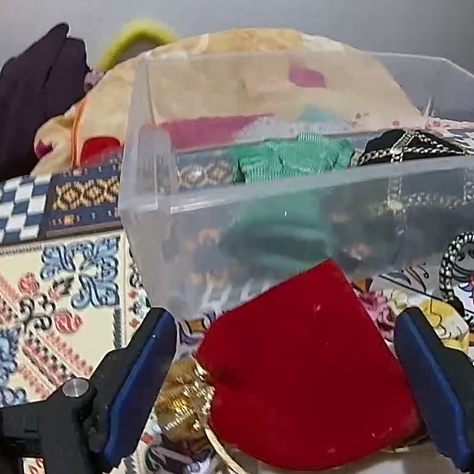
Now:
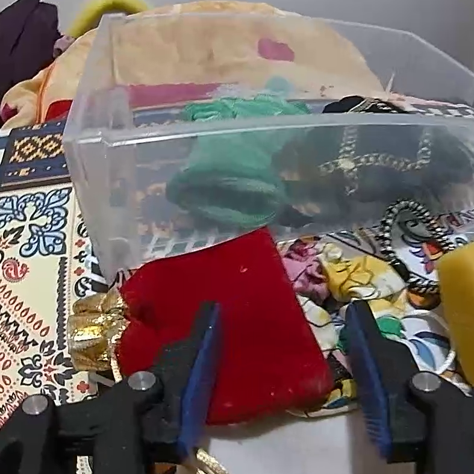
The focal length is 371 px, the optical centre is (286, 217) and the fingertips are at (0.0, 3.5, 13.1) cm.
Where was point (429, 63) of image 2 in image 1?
[463, 86]
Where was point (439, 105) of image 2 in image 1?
out of view
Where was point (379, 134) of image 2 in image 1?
[426, 176]
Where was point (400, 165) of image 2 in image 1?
[446, 203]
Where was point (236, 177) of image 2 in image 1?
[289, 227]
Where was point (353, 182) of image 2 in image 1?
[402, 223]
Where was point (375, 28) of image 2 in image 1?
[410, 56]
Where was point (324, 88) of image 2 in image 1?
[360, 116]
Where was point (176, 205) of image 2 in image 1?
[230, 256]
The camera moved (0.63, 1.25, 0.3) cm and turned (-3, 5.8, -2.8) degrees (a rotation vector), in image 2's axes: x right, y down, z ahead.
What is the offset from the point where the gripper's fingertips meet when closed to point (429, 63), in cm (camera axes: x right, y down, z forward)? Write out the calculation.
Same point in image 1: (463, 86)
Lens distortion: too large to triangulate
Depth by eye ≈ 27.4 cm
Right of the camera ≈ 12.0 cm
Down from the camera ≈ -12.9 cm
Offset = (right, down, depth) - fingertips = (12.0, -12.9, 27.4) - (0.0, 3.5, 13.1) = (12.0, -16.4, 14.3) cm
Between the fingers? no
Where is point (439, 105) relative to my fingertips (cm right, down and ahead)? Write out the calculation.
Same point in image 1: out of view, so can't triangulate
Depth by eye ≈ 27.4 cm
Right of the camera ≈ 12.5 cm
Down from the camera ≈ -9.1 cm
Offset = (right, down, depth) - fingertips = (12.5, -9.1, 27.4) - (0.0, 3.5, 13.1) = (12.5, -12.6, 14.3) cm
Between the fingers? no
